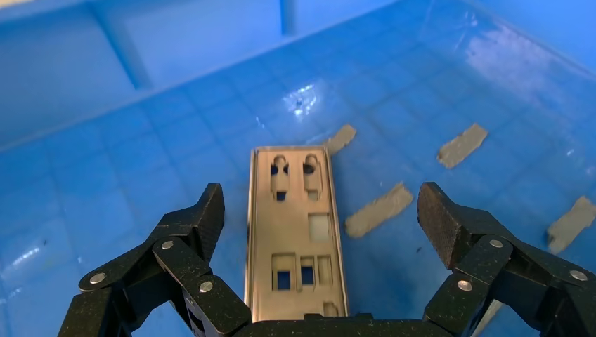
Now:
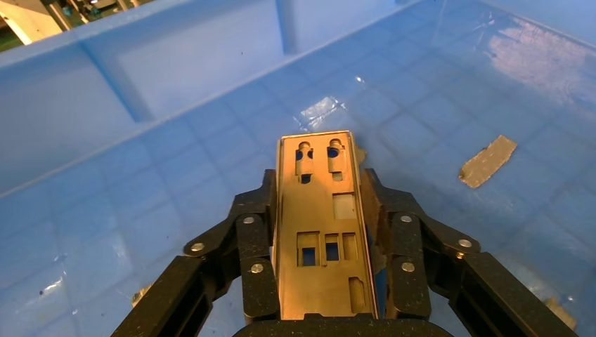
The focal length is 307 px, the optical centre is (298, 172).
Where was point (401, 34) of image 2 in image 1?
[392, 26]
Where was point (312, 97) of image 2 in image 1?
[306, 78]
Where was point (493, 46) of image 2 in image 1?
[473, 45]
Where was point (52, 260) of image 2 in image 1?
[51, 214]
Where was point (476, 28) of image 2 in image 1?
[460, 27]
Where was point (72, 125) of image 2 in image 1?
[72, 85]
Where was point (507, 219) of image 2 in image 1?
[475, 195]
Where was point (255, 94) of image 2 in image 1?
[252, 71]
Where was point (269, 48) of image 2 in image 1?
[268, 28]
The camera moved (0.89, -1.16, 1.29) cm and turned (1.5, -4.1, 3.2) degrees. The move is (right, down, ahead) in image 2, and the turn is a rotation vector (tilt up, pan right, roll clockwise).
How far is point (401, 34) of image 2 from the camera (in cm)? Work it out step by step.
Same point in image 1: (392, 26)
Lens distortion: small
With the camera's turn undone = (392, 26) rotated by (-1.5, 4.1, -3.2) degrees = (407, 27)
Parallax in y = 27 − 34 = -7 px, too small to triangulate
Estimated depth ≈ 25.3 cm
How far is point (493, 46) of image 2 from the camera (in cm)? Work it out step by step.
Same point in image 1: (473, 45)
Lens distortion: small
With the camera's turn undone = (473, 45) rotated by (-1.5, 4.1, -3.2) degrees = (494, 39)
Parallax in y = 39 − 46 = -7 px, too small to triangulate
Estimated depth ≈ 23.5 cm
